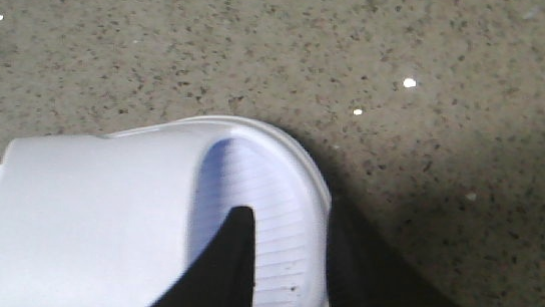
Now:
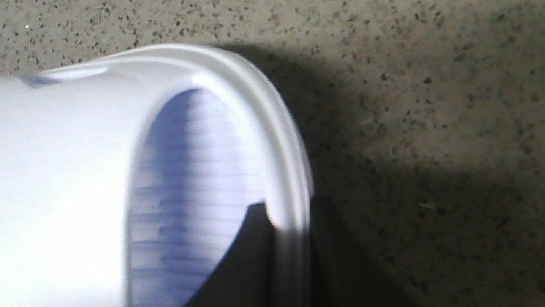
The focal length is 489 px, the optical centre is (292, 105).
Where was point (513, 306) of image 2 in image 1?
[444, 224]
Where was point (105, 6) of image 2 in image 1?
[115, 63]
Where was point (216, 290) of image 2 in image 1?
on the gripper
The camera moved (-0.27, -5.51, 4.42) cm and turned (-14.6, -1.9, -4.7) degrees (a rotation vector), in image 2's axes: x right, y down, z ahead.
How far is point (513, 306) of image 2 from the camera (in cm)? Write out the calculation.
Match in image 1: (444, 224)
Lens distortion: small
Corrected for the turn = (444, 224) rotated by (14.6, 1.9, 4.7) degrees = (452, 110)
Shift in y = 110 - 306 = -196 px
Pixels from centre = 110 - 105 = 5 px
Depth = (focal length × move down - pixels from centre × move ahead) / shift = (489 × (-5.51) - 5 × 4.42) / (-196) = (-2694.39 - 22.1) / (-196) = -2716.49 / (-196) = 13.9 cm
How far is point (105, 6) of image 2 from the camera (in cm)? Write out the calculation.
Match in image 1: (115, 63)
Lens distortion: small
Corrected for the turn = (115, 63) rotated by (14.6, 1.9, 4.7) degrees = (133, -82)
Shift in y = -82 - 6 = -88 px
Pixels from centre = -82 - 105 = -187 px
Depth = (focal length × move down - pixels from centre × move ahead) / shift = (489 × (-5.51) - (-187) × 4.42) / (-88) = (-2694.39 - (-826.54)) / (-88) = -1867.85 / (-88) = 21.2 cm
